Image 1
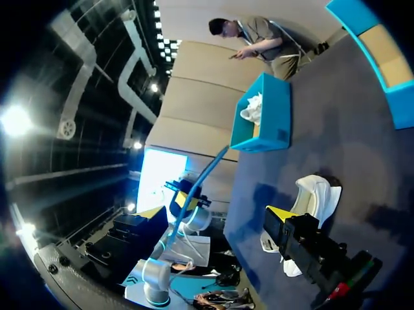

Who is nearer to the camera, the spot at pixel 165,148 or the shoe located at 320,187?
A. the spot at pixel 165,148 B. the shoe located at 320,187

B

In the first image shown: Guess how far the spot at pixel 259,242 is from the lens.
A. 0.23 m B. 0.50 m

B

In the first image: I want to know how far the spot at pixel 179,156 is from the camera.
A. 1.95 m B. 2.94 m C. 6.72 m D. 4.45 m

A

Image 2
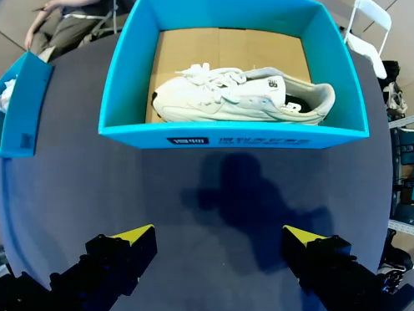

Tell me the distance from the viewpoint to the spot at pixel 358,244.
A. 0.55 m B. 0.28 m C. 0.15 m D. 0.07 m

B

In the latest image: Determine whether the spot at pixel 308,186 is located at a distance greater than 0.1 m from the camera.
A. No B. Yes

B

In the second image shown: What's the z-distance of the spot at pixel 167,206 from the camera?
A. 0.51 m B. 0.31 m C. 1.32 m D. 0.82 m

B

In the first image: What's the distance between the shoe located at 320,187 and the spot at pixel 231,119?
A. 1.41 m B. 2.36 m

B

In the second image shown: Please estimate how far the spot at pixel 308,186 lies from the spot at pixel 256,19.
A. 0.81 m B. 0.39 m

B

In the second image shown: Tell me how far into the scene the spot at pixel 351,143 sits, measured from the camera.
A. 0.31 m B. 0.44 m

A

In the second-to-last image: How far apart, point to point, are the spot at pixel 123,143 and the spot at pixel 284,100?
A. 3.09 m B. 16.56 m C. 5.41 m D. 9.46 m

C

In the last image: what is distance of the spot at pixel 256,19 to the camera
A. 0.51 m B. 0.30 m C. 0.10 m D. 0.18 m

B

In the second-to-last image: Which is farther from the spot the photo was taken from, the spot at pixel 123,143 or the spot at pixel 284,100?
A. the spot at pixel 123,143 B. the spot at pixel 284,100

A

